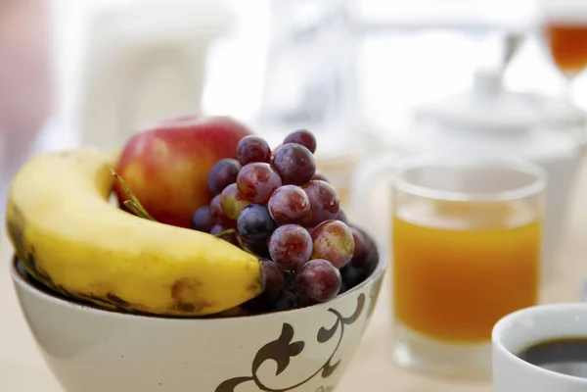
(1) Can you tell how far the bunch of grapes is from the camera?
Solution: 56.4 centimeters
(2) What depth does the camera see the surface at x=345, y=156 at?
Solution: 94.3 centimeters
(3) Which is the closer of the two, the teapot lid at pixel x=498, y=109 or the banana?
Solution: the banana
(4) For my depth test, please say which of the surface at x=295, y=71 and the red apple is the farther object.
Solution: the surface at x=295, y=71
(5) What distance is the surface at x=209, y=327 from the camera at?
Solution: 54.4 centimeters
